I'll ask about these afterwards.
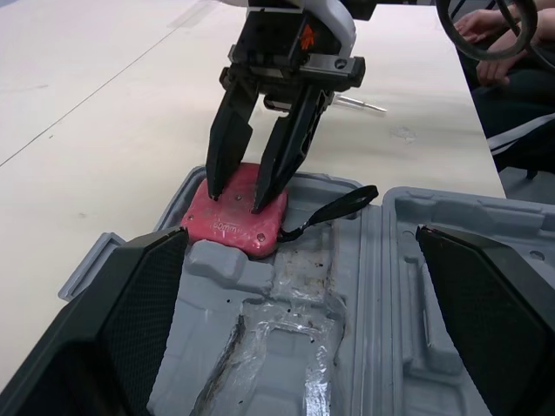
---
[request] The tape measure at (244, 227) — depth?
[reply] 19.3 cm
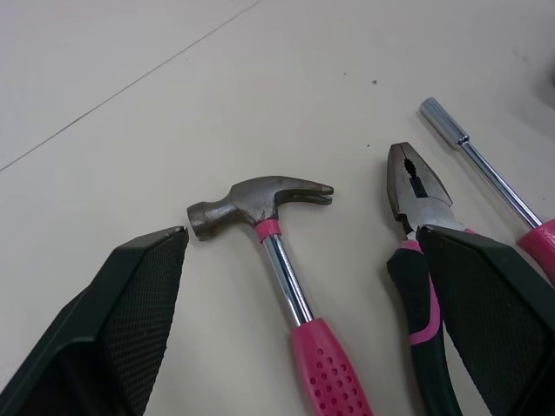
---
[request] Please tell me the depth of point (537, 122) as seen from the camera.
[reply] 19.7 cm
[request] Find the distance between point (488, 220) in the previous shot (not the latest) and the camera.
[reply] 20.3 cm
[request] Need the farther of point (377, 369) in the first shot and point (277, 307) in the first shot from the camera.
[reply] point (277, 307) in the first shot
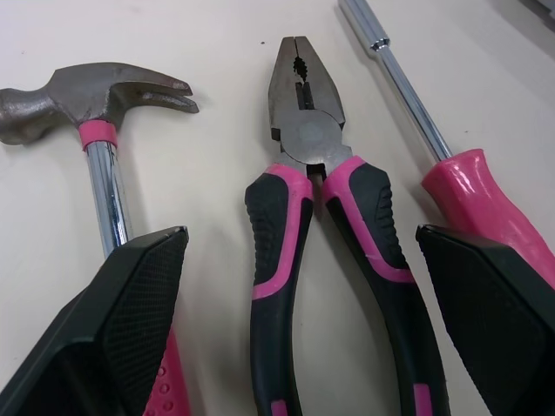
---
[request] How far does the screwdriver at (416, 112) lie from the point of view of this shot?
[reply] 12.9 cm
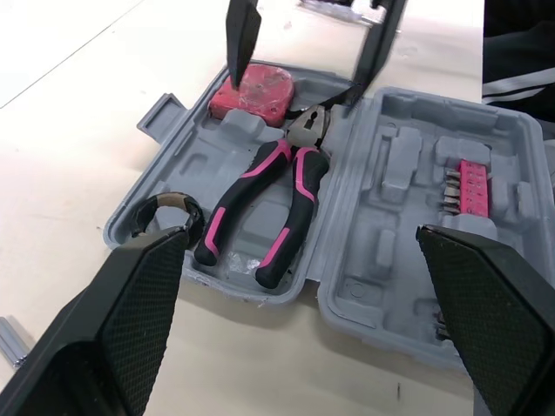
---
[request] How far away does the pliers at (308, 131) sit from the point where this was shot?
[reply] 23.9 cm
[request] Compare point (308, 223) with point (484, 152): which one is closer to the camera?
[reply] point (308, 223)
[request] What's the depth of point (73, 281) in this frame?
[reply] 20.1 cm
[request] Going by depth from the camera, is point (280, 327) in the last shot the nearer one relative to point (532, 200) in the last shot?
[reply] yes
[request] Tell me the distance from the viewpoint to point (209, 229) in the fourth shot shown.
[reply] 19.6 cm
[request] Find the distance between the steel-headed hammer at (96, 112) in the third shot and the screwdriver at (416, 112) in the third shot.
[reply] 11.7 cm
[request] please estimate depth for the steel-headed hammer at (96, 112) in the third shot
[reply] 12.0 cm
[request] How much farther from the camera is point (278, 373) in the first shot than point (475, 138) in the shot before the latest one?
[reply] 2.1 cm
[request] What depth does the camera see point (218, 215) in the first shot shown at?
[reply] 19.8 cm
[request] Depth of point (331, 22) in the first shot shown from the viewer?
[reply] 17.3 cm
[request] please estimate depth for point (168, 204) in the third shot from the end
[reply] 19.1 cm
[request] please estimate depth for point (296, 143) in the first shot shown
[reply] 18.4 cm
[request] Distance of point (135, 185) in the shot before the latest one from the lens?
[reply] 12.6 cm
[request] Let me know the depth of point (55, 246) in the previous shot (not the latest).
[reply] 11.7 cm
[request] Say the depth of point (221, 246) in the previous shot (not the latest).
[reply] 11.8 cm
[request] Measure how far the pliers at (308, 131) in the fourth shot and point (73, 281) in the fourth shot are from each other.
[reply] 17.7 cm
